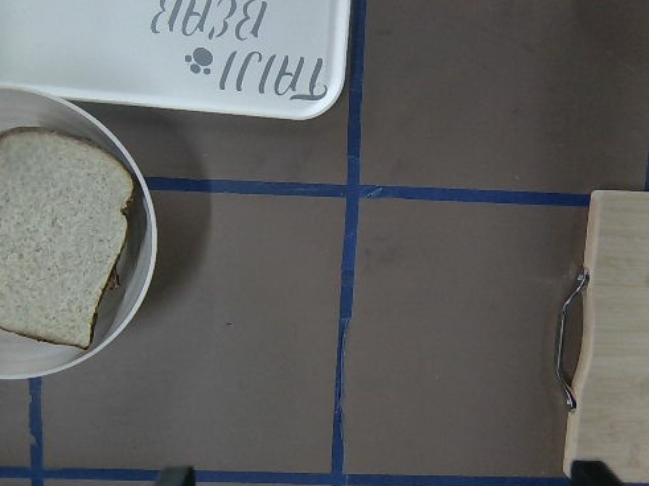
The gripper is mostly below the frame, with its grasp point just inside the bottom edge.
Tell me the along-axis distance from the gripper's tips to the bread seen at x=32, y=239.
About 10.3 inches along the axis.
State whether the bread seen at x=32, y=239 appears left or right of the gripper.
Confirmed: left.
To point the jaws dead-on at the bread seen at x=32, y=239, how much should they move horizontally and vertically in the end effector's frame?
You'd move 8.5 inches left and 1.6 inches up.
